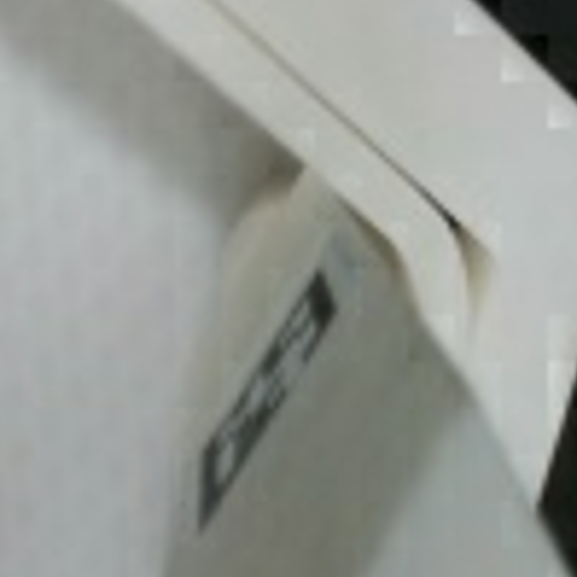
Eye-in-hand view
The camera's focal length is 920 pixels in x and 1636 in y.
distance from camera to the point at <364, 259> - 10.7 cm
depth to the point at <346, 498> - 6.9 cm
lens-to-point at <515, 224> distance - 16.4 cm
